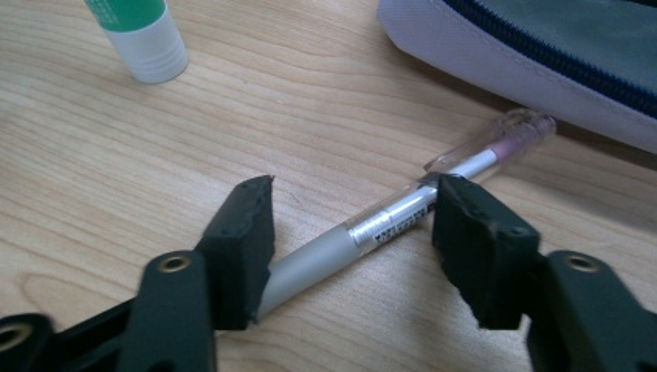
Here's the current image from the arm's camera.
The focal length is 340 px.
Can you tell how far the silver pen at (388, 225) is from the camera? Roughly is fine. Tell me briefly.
In camera coordinates, the silver pen at (388, 225) has a depth of 10 centimetres.
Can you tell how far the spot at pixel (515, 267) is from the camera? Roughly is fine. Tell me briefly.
In camera coordinates, the spot at pixel (515, 267) has a depth of 7 centimetres.
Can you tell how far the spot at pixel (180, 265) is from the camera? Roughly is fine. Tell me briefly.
In camera coordinates, the spot at pixel (180, 265) has a depth of 6 centimetres.
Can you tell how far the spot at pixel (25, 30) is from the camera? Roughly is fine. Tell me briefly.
In camera coordinates, the spot at pixel (25, 30) has a depth of 16 centimetres.
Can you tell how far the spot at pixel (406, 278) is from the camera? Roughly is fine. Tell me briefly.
In camera coordinates, the spot at pixel (406, 278) has a depth of 10 centimetres.
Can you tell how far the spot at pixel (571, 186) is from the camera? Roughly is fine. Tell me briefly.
In camera coordinates, the spot at pixel (571, 186) has a depth of 12 centimetres.
